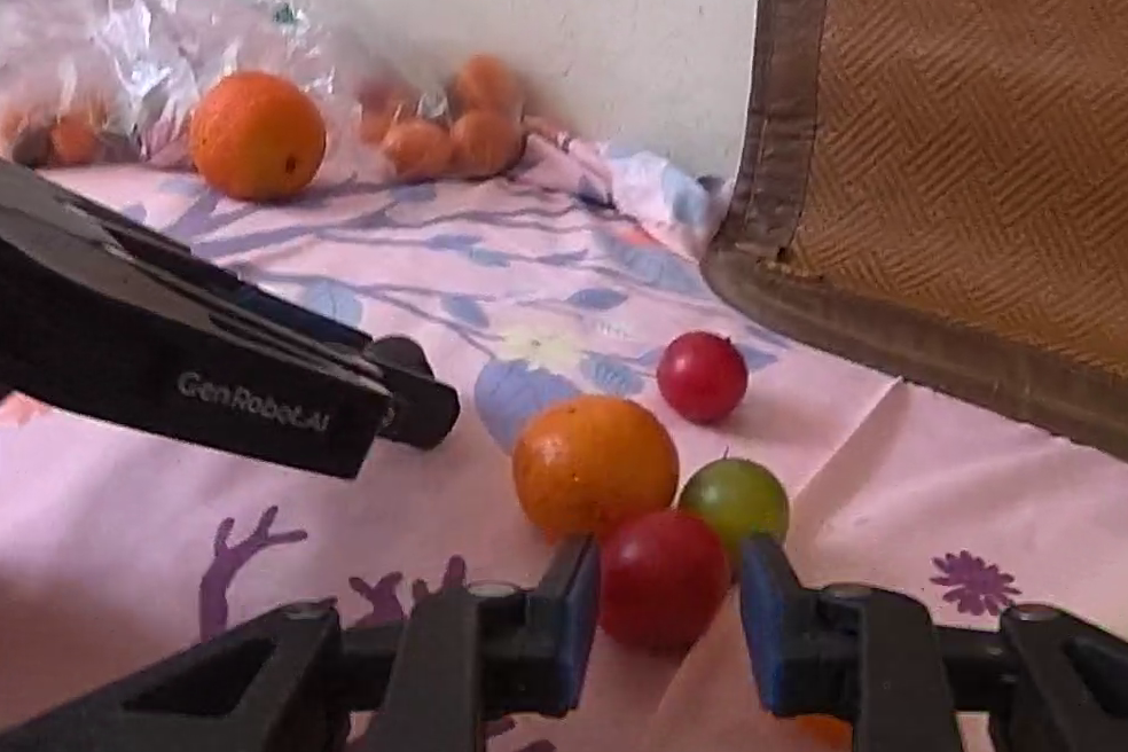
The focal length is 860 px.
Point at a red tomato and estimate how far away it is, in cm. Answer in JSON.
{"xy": [663, 559], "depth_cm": 16.8}
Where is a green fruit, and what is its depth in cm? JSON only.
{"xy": [733, 498], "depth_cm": 19.1}
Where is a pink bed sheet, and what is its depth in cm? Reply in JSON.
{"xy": [115, 549], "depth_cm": 17.2}
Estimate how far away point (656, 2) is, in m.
0.428
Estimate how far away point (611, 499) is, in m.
0.186
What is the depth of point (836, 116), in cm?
39.5
